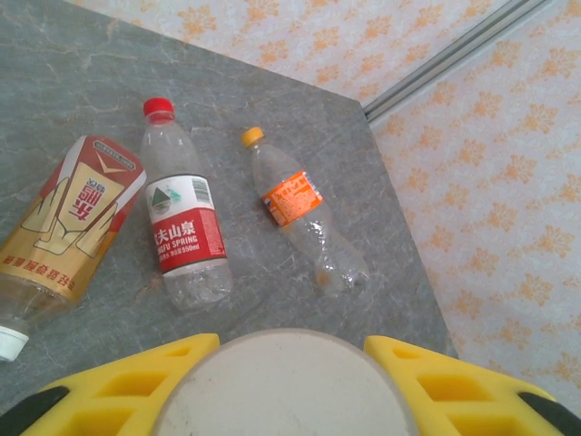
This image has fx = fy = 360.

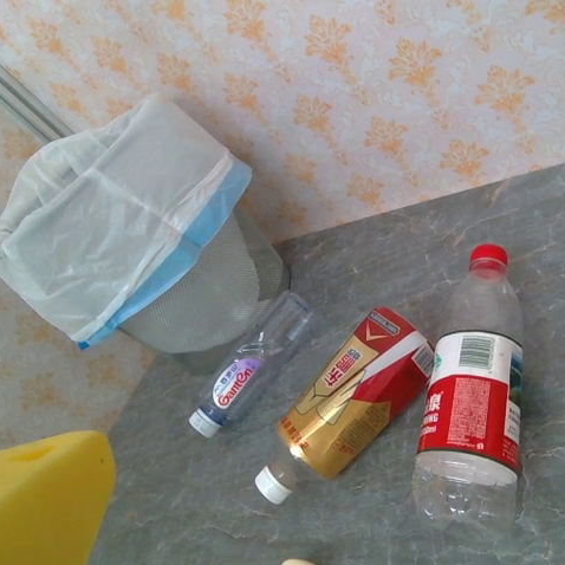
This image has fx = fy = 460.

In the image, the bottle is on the right.
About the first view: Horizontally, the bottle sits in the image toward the left.
